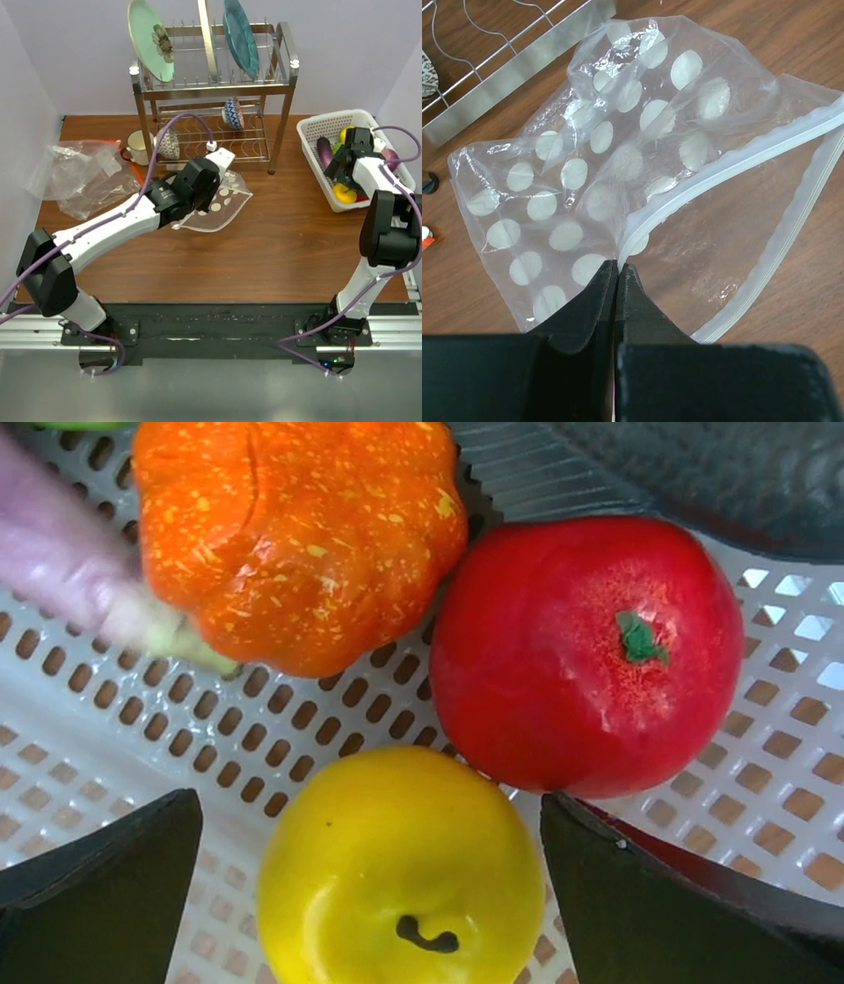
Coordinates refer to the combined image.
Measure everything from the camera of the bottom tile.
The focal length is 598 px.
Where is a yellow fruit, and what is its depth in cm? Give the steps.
Position in the image: (398, 895)
Edge pixels: (281, 820), (520, 974)
Span in pixels = √((520 - 281)² + (974 - 820)²) = 284 px
Real span ≈ 6.7 cm
Depth = focal length · real span / span in pixels = 598 · 6.7 / 284 = 14.1 cm
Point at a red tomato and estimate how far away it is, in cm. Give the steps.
Position in the image: (584, 653)
Edge pixels: (432, 657), (743, 657)
Span in pixels = 743 - 432 = 311 px
Real span ≈ 7.2 cm
Depth = focal length · real span / span in pixels = 598 · 7.2 / 311 = 13.8 cm
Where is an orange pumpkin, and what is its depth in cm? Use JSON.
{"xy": [297, 503], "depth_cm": 12.0}
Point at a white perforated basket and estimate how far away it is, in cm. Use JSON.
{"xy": [12, 752], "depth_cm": 17.1}
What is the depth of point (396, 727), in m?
0.198
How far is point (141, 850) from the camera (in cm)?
11.1
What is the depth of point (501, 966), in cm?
13.4
